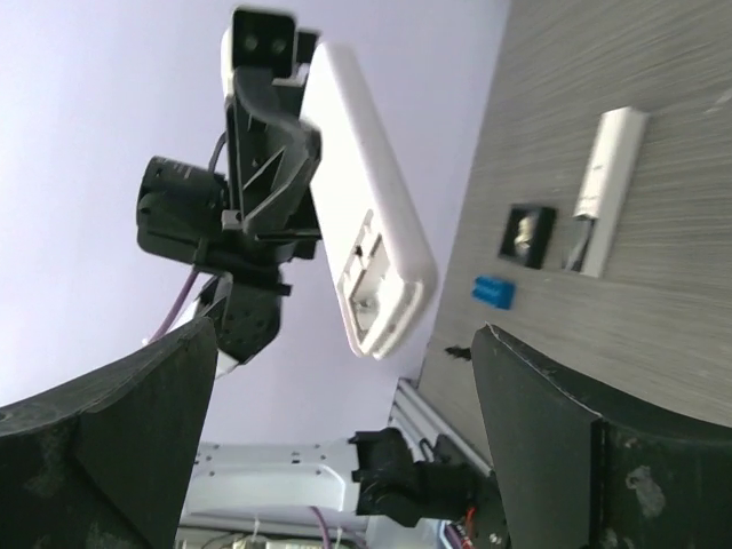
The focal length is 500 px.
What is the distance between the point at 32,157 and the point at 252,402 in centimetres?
50.6

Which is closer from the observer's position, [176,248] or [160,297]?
[176,248]

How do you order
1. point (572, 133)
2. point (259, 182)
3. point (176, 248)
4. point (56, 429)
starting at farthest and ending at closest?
point (572, 133)
point (176, 248)
point (259, 182)
point (56, 429)

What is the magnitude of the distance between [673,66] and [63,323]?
2.739 ft

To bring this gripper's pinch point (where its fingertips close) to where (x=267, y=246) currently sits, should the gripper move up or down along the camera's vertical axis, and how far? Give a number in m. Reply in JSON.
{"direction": "up", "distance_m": 0.038}

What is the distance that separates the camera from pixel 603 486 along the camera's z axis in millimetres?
74

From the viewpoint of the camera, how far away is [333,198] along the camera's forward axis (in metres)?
0.198

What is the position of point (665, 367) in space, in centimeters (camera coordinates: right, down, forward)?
(22.3, 7.0, 37.1)

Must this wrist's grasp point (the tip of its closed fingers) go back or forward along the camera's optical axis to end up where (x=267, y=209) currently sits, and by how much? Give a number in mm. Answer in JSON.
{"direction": "forward", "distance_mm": 102}

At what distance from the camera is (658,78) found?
438mm

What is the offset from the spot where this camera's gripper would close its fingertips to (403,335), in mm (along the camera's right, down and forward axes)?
(19, 3, 15)

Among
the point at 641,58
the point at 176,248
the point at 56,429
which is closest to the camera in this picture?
the point at 56,429

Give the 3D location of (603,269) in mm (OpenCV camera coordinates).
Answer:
(217, -5, 456)

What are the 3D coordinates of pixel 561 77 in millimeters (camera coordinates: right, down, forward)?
(232, -235, 592)

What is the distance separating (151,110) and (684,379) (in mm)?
754

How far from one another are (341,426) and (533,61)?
65.1 cm

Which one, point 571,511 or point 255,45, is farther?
point 255,45

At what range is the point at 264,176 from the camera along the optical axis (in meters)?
0.261

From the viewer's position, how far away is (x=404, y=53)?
83.1 cm

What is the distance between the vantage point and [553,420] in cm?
9.2

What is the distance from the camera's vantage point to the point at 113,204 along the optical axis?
746mm

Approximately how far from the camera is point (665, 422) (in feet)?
0.239

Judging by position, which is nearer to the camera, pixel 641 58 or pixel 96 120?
pixel 641 58

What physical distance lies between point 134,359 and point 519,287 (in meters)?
0.529

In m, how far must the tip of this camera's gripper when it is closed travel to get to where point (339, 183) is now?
0.068

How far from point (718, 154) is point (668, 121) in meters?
0.068

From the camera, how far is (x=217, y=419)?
0.819 m
